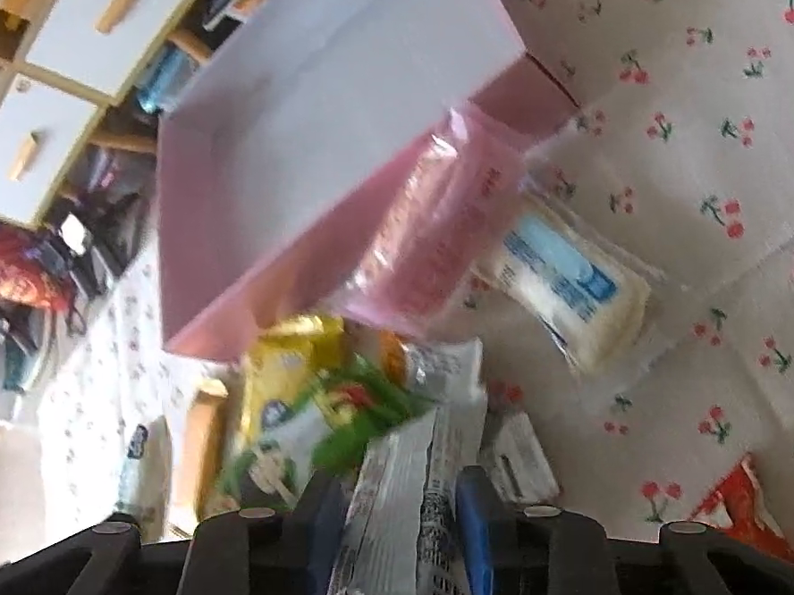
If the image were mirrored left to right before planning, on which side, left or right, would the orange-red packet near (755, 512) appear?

left

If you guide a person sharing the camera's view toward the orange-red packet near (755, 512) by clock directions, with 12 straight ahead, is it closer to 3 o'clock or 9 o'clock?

3 o'clock

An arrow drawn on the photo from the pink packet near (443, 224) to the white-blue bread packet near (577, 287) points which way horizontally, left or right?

right

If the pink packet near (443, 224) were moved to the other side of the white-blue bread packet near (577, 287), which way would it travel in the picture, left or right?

right

